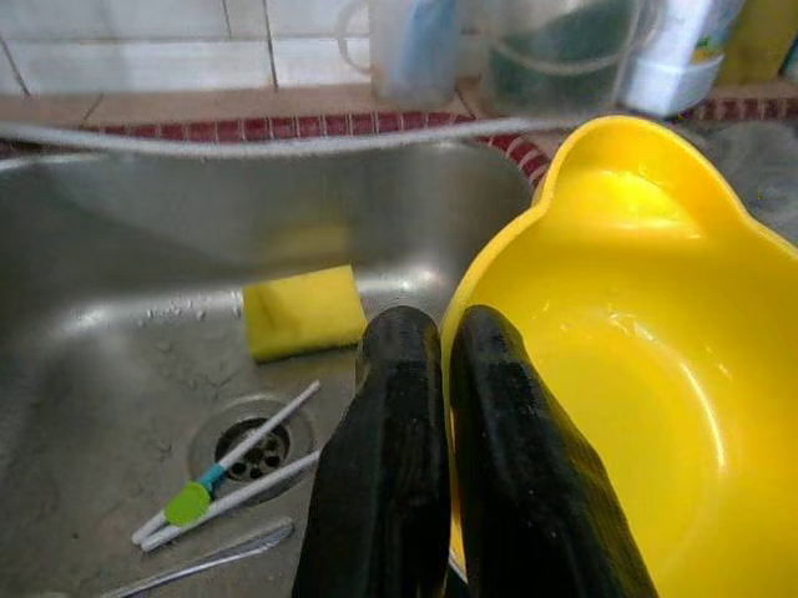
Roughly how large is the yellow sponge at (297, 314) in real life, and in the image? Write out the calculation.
True span ≈ 8.9 cm
Edge pixels: (246, 325), (359, 302)
Span in pixels = √((359 - 246)² + (325 - 302)²) = 115 px
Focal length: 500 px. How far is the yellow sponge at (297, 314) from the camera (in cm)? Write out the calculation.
Distance from the camera = focal length · true span / span in pixels = 500 · 8.9 / 115 = 38.7 cm
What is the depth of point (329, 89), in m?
0.391
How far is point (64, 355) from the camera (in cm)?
37.3
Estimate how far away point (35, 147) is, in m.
0.325
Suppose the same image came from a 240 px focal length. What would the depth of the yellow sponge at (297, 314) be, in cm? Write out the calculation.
Distance from the camera = focal length · true span / span in pixels = 240 · 8.9 / 115 = 18.6 cm
